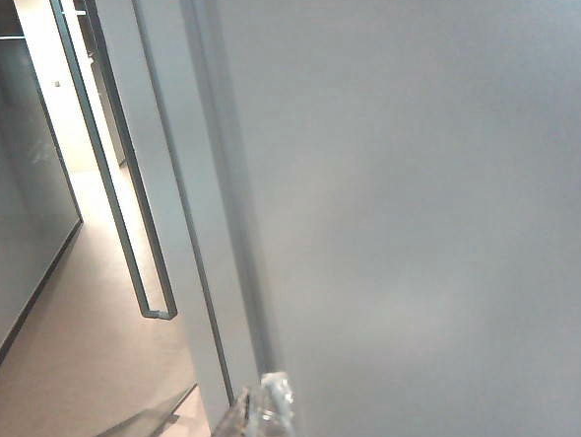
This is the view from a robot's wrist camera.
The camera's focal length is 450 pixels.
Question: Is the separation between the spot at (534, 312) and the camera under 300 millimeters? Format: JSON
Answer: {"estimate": true}

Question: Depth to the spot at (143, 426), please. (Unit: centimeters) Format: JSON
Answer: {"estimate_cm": 166}

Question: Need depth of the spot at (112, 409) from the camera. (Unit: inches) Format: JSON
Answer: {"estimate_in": 70}

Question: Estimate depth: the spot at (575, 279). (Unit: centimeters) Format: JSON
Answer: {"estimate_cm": 22}

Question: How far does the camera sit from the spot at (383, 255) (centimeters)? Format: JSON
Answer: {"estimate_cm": 25}

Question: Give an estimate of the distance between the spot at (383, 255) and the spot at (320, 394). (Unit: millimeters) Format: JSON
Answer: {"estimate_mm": 113}

